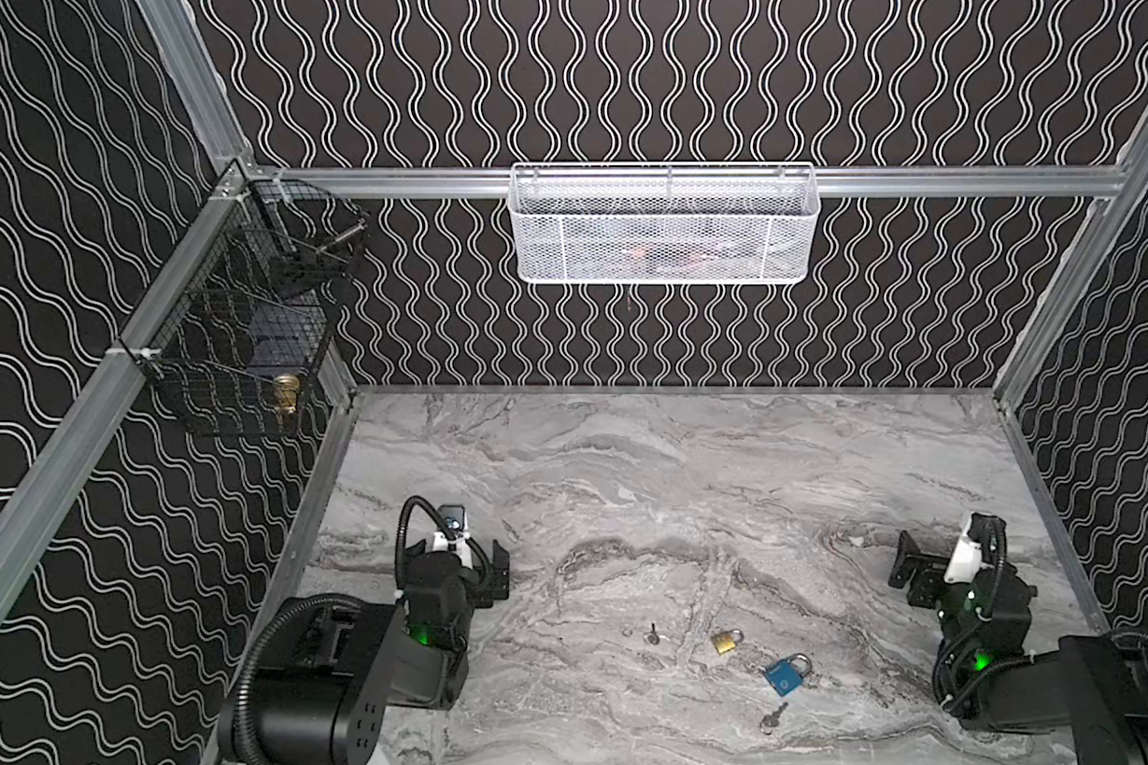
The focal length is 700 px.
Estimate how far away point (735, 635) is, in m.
0.935
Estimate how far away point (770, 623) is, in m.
0.954
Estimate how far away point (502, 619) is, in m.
0.956
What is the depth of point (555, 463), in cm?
112.4
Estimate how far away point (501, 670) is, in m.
0.915
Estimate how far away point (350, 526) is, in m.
1.047
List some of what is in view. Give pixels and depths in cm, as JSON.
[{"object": "blue padlock", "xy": [788, 675], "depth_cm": 89.9}, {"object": "brass object in basket", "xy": [285, 383], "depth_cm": 82.6}]
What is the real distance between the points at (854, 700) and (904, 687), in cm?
7.0
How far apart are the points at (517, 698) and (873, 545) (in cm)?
55.2
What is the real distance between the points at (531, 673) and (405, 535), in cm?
29.4
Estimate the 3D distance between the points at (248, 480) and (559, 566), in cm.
45.1
